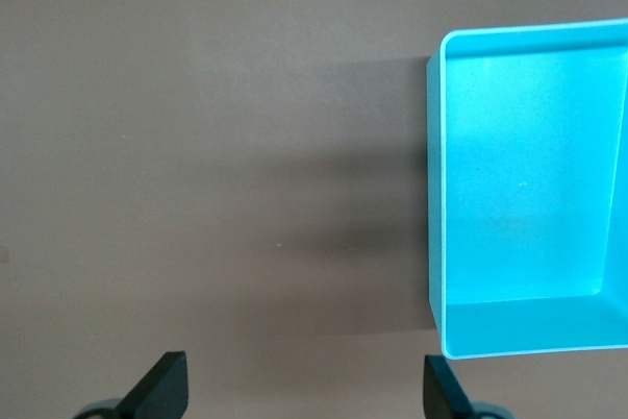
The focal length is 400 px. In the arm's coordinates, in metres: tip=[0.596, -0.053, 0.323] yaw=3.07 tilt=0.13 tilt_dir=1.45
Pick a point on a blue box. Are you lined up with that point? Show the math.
Blue box: at (547, 115)
Where the gripper would land: (325, 203)
Gap right in the image ≈ 0.252 m
Gap up in the image ≈ 0.101 m
Image right, in the arm's axes = (cos(yaw), sin(yaw)) = (cos(3.07), sin(3.07)) = (-0.997, 0.072)
Image up, in the arm's axes = (-sin(yaw), cos(yaw)) = (-0.072, -0.997)
Move = gap right × image right + gap up × image up = 0.252 × (-0.997, 0.072) + 0.101 × (-0.072, -0.997) = (-0.259, -0.083) m
Target = tip + move = (0.596, -0.053) + (-0.259, -0.083) = (0.337, -0.136) m
Length of the move = √((-0.259)² + (-0.083)²) = 0.272 m
Lined up (within 0.02 m)? 0.272 ≥ 0.02, so no
